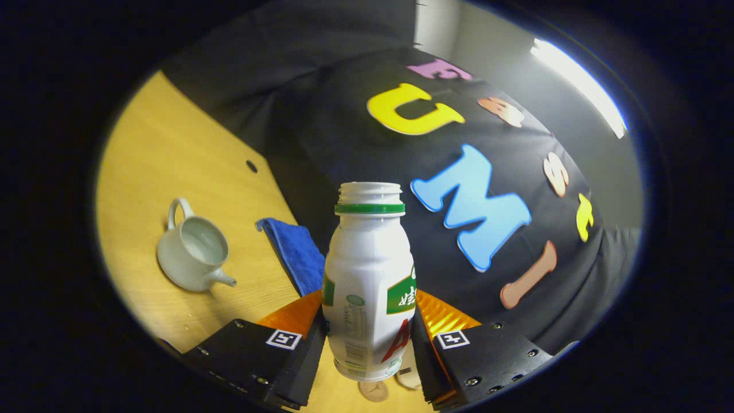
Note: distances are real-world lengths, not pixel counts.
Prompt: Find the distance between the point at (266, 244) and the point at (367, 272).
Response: Estimated: 14.9 inches.

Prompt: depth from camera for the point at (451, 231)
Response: It's roughly 17.2 inches from the lens.

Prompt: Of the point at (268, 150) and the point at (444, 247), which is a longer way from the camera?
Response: Looks like the point at (268, 150).

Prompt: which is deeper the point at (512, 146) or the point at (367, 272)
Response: It's the point at (512, 146).

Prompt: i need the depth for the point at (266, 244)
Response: Its depth is about 14.6 inches.

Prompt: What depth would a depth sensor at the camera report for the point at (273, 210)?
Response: The point at (273, 210) sits about 19.2 inches away.

